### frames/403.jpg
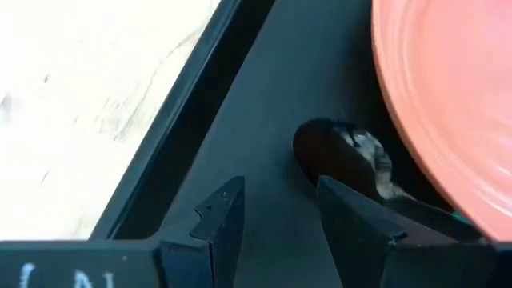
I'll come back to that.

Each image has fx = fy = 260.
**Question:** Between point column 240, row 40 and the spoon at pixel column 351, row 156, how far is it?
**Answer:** My estimate is 9.7 centimeters.

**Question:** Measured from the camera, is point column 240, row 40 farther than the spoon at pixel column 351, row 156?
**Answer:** yes

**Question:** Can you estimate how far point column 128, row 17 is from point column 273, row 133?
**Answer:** It comes to 11.9 centimeters.

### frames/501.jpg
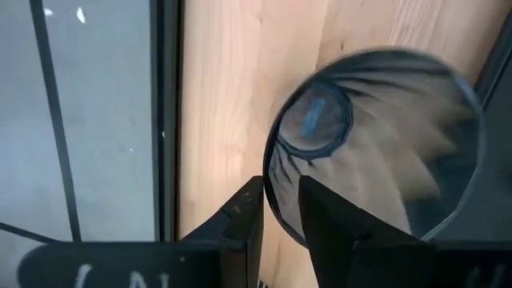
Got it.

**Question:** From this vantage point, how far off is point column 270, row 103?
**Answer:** Its depth is about 21.9 centimeters.

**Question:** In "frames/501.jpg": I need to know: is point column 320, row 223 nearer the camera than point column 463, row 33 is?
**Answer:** yes

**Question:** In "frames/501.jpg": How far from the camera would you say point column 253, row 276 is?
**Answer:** Approximately 7.4 centimeters.

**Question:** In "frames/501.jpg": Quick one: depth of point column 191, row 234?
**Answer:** Point column 191, row 234 sits about 6.2 centimeters away.

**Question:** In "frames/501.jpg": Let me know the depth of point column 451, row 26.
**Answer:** The depth is 17.3 centimeters.

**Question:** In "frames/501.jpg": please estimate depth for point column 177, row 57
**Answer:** 21.8 centimeters, roughly.

